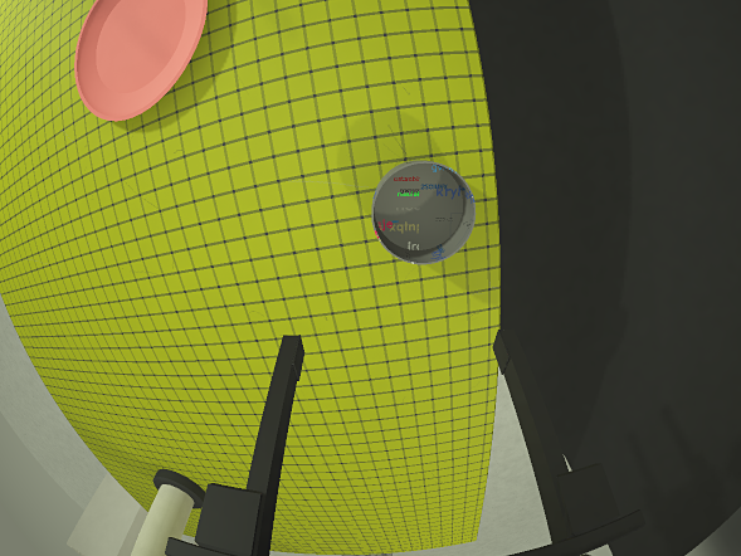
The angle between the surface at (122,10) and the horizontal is 0°.
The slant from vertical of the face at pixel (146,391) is 90°.
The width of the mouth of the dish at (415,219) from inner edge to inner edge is 0.07 m.
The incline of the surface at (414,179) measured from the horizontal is 0°.
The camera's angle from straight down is 23°.
